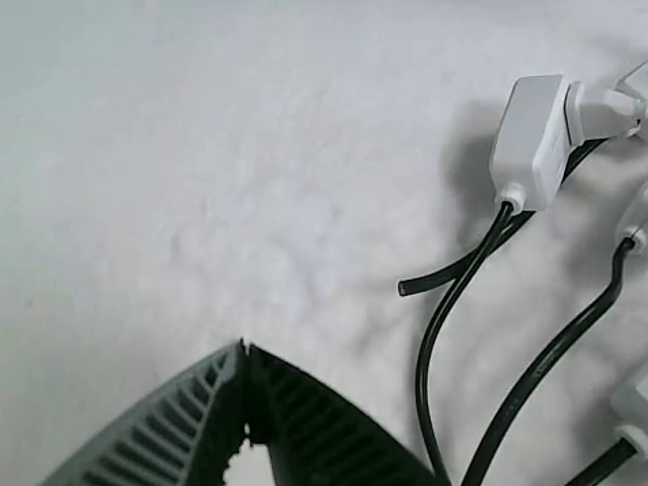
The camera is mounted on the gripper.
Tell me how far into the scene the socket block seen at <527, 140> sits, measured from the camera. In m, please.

about 0.212 m

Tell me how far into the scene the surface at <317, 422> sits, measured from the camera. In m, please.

about 0.104 m

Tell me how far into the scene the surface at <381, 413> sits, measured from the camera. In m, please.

about 0.195 m

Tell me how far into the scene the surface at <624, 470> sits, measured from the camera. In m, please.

about 0.187 m

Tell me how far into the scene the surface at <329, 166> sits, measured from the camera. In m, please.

about 0.238 m

